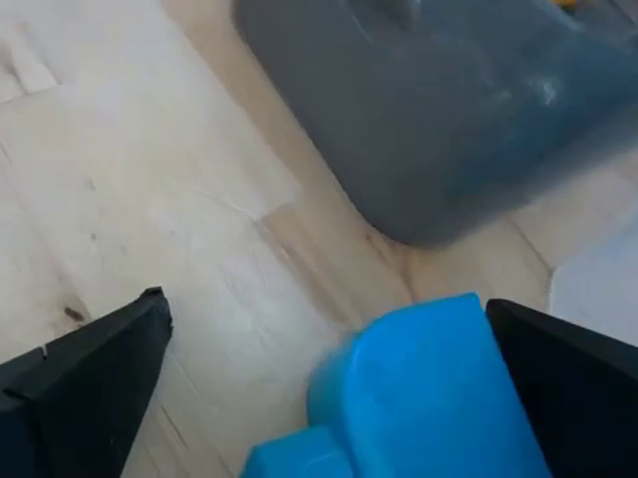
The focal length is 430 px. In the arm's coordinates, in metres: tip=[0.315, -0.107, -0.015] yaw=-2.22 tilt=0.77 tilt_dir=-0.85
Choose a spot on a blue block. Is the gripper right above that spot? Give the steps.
Blue block: at (428, 387)
Going straight down, the gripper lands at: (327, 316)
Offset right in the picture ~ 0.010 m
Offset up in the picture ~ -0.019 m
Picture right, in the arm's axes = (cos(yaw), sin(yaw)) = (cos(-2.22), sin(-2.22)) = (-0.605, -0.797)
Picture up, in the arm's axes = (-sin(yaw), cos(yaw)) = (0.797, -0.605)
Move = offset right * picture right + offset up * picture up = 0.010 * (-0.605, -0.797) + (-0.019) * (0.797, -0.605) = (-0.021, 0.004) m
Goal = tip + move = (0.315, -0.107) + (-0.021, 0.004) = (0.294, -0.103) m
Distance to move = sqrt((-0.021)**2 + 0.004**2) = 0.021 m
Lined up (within 0.02 m)? 0.021 >= 0.02, so no
